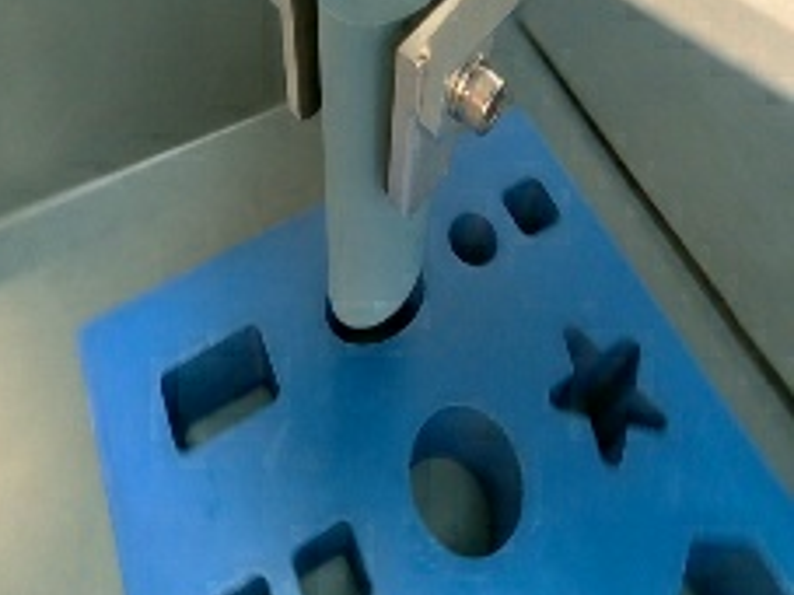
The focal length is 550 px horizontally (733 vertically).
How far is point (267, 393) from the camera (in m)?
0.264
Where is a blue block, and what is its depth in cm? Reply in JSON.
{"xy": [589, 551], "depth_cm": 19.3}
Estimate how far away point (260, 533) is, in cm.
19.4
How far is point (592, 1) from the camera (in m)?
0.343
